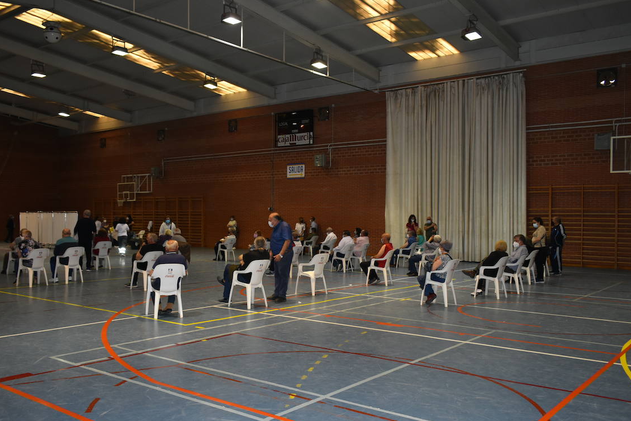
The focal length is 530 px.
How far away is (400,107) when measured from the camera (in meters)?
18.2

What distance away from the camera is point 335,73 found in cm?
1955

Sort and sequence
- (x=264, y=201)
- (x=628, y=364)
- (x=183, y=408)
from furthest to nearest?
(x=264, y=201) > (x=628, y=364) > (x=183, y=408)

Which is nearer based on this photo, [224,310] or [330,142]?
[224,310]

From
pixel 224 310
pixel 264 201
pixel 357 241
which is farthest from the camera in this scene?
pixel 264 201

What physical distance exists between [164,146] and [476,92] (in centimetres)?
1480

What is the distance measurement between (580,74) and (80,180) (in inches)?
967

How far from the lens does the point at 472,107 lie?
1688 centimetres

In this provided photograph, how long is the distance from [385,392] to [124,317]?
14.7 feet

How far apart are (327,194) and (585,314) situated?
12.7 m

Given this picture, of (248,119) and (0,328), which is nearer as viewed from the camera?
(0,328)

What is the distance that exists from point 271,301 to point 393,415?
212 inches

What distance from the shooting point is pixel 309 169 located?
809 inches

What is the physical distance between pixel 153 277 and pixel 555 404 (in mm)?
5212

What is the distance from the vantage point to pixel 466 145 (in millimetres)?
16964

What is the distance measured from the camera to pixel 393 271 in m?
14.9

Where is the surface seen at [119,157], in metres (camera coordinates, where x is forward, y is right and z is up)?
(26.95, -10.05, 2.72)

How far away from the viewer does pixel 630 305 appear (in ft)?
29.3

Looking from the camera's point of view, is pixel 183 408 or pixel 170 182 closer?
pixel 183 408

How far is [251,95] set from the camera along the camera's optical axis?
2176 centimetres

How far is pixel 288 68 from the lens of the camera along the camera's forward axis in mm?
19239

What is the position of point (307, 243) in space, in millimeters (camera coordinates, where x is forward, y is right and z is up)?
(19561, -308, -1214)

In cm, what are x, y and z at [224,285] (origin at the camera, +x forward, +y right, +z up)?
(866, -149, -122)
